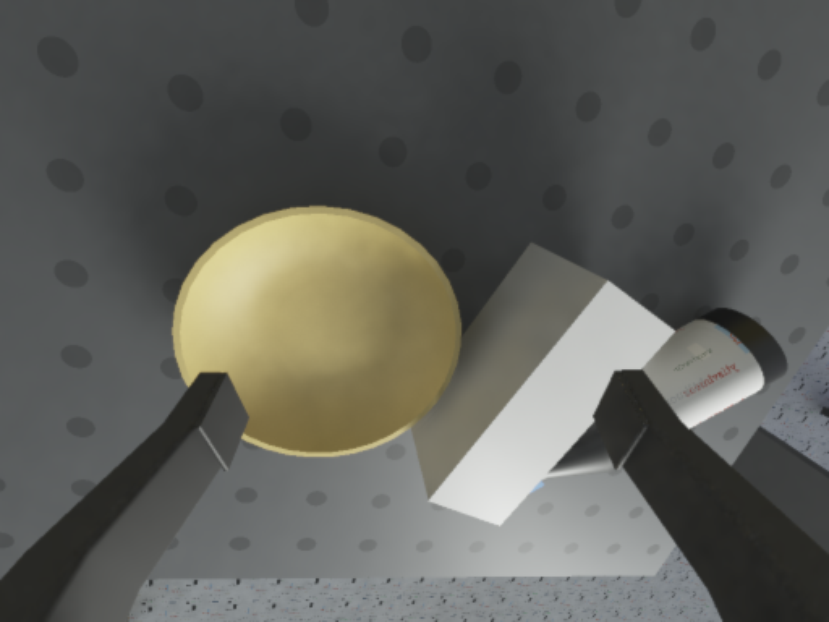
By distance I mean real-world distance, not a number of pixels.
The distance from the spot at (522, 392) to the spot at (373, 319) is 0.088 meters.
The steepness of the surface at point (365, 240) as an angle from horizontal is 43 deg.
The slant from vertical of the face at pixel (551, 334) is 1 deg.
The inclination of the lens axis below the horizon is 65 deg.
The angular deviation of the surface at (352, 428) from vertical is 40 deg.
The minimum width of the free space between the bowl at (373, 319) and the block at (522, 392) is 0.004 meters.
